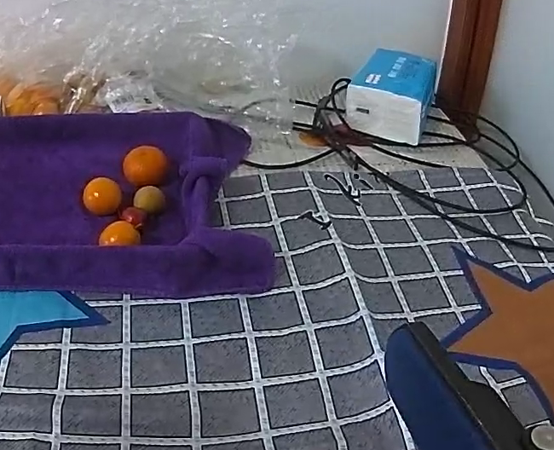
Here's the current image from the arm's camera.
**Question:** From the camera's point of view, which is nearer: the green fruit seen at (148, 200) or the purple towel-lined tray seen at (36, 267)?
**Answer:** the purple towel-lined tray

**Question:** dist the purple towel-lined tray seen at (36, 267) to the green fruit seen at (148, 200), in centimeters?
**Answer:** 11.5 cm

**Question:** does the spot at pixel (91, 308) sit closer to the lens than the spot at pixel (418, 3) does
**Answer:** yep

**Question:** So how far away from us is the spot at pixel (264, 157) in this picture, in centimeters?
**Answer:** 54.1 cm

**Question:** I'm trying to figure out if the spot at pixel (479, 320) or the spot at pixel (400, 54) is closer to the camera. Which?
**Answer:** the spot at pixel (479, 320)

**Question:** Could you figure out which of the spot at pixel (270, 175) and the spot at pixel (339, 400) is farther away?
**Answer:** the spot at pixel (270, 175)

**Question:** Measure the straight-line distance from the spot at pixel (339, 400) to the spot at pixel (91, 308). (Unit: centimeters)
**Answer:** 18.9 cm

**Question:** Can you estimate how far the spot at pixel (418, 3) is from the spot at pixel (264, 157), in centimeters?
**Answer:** 34.6 cm

